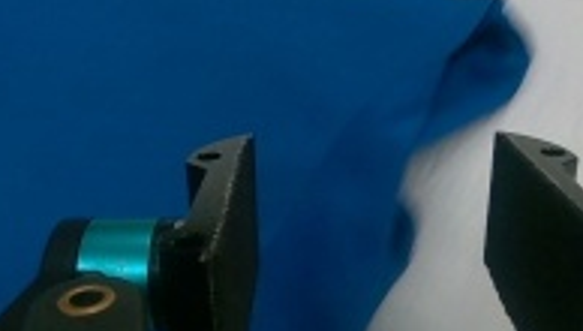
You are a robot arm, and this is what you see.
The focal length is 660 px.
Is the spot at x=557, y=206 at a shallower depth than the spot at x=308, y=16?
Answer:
yes
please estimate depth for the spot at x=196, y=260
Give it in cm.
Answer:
The camera is 7.6 cm from the spot at x=196, y=260.
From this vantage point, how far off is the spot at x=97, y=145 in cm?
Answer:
Its depth is about 19.6 cm.
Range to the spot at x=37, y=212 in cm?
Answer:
It's 18.8 cm away.
